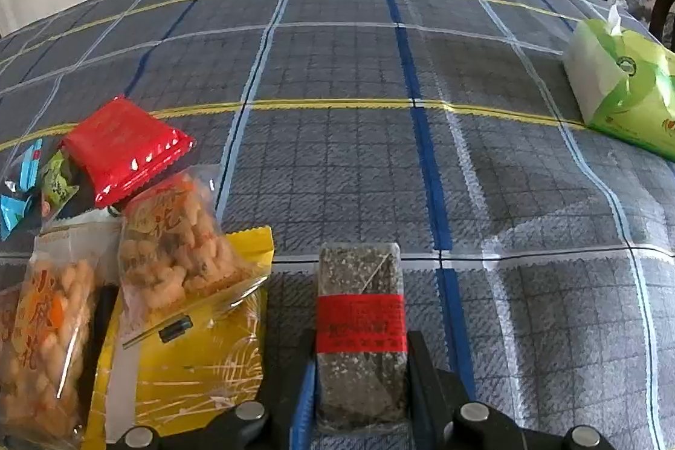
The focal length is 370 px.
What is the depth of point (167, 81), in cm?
22.6
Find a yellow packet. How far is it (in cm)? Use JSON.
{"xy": [208, 371], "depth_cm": 10.7}
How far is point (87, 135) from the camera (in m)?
0.179
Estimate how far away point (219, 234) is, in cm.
12.8
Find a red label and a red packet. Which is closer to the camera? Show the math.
Red label: at (368, 321), depth ≈ 10.7 cm
Red packet: at (124, 146), depth ≈ 16.9 cm
Comparison: 10.7 < 16.9
Closer: red label
